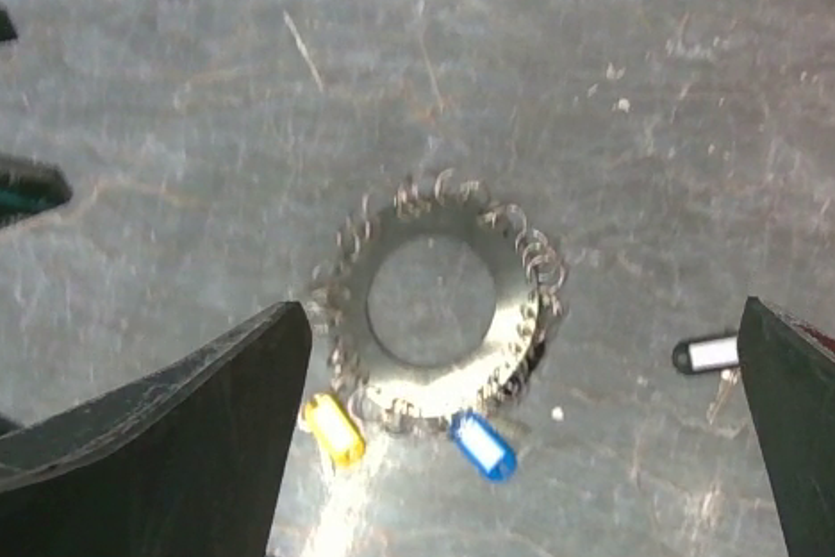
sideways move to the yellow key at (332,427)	122 mm left
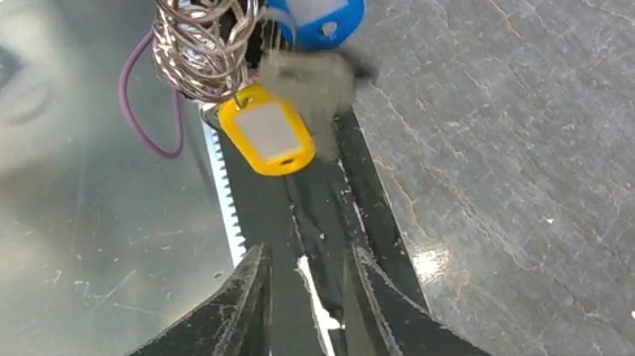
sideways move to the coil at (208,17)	21 mm left
